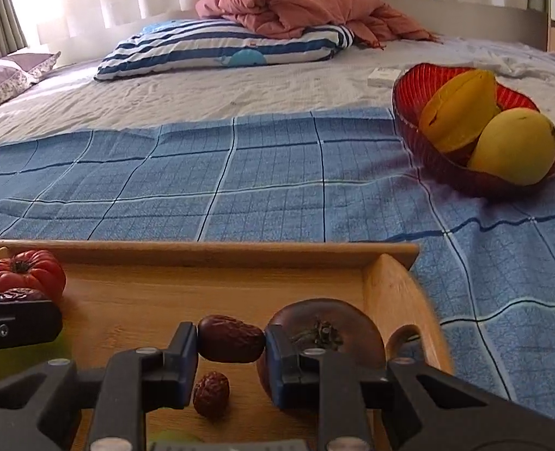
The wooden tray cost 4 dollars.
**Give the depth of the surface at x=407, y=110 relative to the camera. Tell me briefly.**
Roughly 439mm from the viewpoint.

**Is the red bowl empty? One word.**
No

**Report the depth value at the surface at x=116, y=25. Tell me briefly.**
Roughly 1392mm from the viewpoint.

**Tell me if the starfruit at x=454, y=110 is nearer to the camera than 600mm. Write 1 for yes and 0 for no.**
1

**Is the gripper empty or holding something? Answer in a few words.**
Holding something

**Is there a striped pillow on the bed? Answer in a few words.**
Yes, there is.

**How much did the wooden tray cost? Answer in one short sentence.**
The wooden tray cost 4 dollars.

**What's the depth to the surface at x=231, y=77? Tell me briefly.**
Around 879mm.

